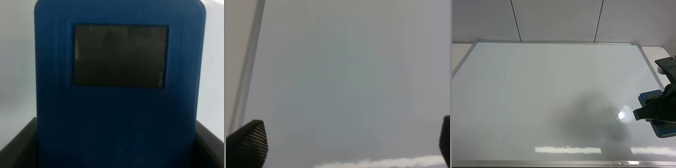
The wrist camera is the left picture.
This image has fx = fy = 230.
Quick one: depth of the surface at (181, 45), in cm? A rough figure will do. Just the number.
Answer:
8
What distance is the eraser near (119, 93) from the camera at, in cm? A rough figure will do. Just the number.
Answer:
8
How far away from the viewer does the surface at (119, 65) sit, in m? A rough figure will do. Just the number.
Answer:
0.08
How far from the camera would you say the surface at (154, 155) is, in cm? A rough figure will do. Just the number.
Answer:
9
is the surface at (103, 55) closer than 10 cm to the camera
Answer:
Yes.
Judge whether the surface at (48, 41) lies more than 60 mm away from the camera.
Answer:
Yes.
